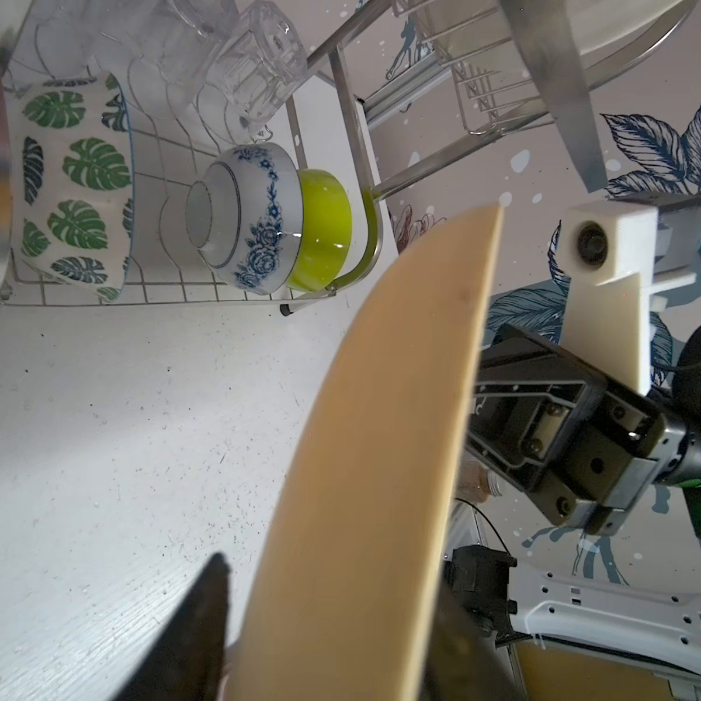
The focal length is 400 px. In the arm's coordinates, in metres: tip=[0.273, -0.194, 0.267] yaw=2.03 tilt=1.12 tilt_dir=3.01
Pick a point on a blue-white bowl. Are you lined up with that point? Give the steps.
Blue-white bowl: at (248, 225)
Spot straight below the gripper: (6, 534)
Error right in the image: about 0.069 m
Error up in the image: about 0.190 m
Image right, in the arm's axes = (cos(yaw), sin(yaw)) = (cos(2.03), sin(2.03)) = (-0.443, 0.896)
Image up, in the arm's axes = (-sin(yaw), cos(yaw)) = (-0.896, -0.443)
Move = error right * image right + error up * image up = 0.069 * (-0.443, 0.896) + 0.190 * (-0.896, -0.443) = (-0.201, -0.022) m
New position = tip + move = (0.273, -0.194) + (-0.201, -0.022) = (0.072, -0.216) m
Distance to move = sqrt((-0.201)^2 + (-0.022)^2) = 0.202 m
Lined up (within 0.02 m)? 0.202 >= 0.02, so no
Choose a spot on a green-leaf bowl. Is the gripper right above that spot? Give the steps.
Green-leaf bowl: at (73, 188)
Spot straight below the gripper: (6, 534)
Error right in the image: about -0.040 m (measured in the arm's xy plane; from this camera angle, the point appears right of the landing spot)
Error up in the image: about 0.144 m
Image right, in the arm's axes = (cos(yaw), sin(yaw)) = (cos(2.03), sin(2.03)) = (-0.443, 0.896)
Image up, in the arm's axes = (-sin(yaw), cos(yaw)) = (-0.896, -0.443)
Move = error right * image right + error up * image up = -0.040 * (-0.443, 0.896) + 0.144 * (-0.896, -0.443) = (-0.111, -0.100) m
New position = tip + move = (0.273, -0.194) + (-0.111, -0.100) = (0.162, -0.294) m
Distance to move = sqrt((-0.111)^2 + (-0.100)^2) = 0.149 m
Lined up (within 0.02 m)? 0.149 >= 0.02, so no
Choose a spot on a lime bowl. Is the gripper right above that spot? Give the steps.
Lime bowl: at (324, 231)
Spot straight below the gripper: (6, 534)
Error right in the image: about 0.144 m
Error up in the image: about 0.221 m
Image right, in the arm's axes = (cos(yaw), sin(yaw)) = (cos(2.03), sin(2.03)) = (-0.443, 0.896)
Image up, in the arm's axes = (-sin(yaw), cos(yaw)) = (-0.896, -0.443)
Move = error right * image right + error up * image up = 0.144 * (-0.443, 0.896) + 0.221 * (-0.896, -0.443) = (-0.262, 0.031) m
New position = tip + move = (0.273, -0.194) + (-0.262, 0.031) = (0.011, -0.163) m
Distance to move = sqrt((-0.262)^2 + 0.031^2) = 0.264 m
Lined up (within 0.02 m)? 0.264 >= 0.02, so no
